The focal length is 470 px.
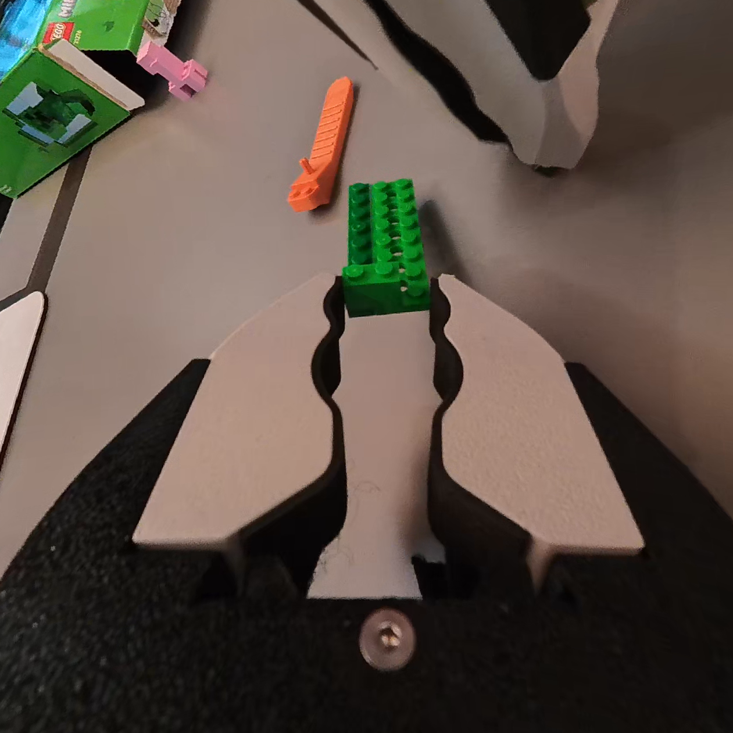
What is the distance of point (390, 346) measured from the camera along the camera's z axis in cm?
16.6

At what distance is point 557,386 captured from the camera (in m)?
0.088

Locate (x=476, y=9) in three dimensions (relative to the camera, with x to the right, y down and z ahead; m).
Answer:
(0.020, -0.066, 0.078)

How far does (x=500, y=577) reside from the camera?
6.1 centimetres

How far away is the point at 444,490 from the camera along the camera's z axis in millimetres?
73

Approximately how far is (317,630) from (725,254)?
123 mm

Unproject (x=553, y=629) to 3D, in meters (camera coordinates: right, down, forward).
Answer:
(0.020, 0.028, 0.053)

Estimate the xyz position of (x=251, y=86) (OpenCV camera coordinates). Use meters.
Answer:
(-0.072, -0.177, 0.276)

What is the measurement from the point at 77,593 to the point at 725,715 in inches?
2.79

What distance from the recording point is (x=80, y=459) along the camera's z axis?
0.277 meters

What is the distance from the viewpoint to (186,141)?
0.311 m

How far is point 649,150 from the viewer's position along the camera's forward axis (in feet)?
0.415

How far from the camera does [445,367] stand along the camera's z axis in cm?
10.0

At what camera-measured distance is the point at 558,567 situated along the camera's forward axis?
6.4 centimetres
